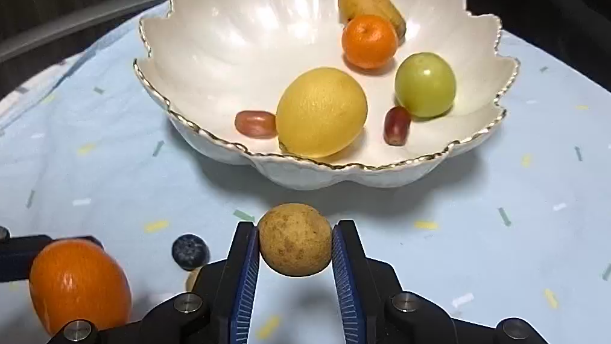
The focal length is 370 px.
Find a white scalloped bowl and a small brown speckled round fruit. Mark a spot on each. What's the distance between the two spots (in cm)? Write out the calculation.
White scalloped bowl: at (229, 9), depth ≈ 33.7 cm
Small brown speckled round fruit: at (295, 239), depth ≈ 11.4 cm
Offset in the image plane ≈ 16.5 cm
Depth offset = 33.7 - 11.4 = 22.3 cm
Distance = √(offset in the image plane² + depth offset²) = √(16.5² + 22.3²) = 27.7 cm
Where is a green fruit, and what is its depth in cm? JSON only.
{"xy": [425, 86], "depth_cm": 24.9}
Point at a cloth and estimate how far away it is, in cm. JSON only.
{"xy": [531, 232], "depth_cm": 20.7}
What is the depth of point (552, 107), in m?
0.29
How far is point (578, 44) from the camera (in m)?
0.38
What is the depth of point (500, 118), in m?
0.18
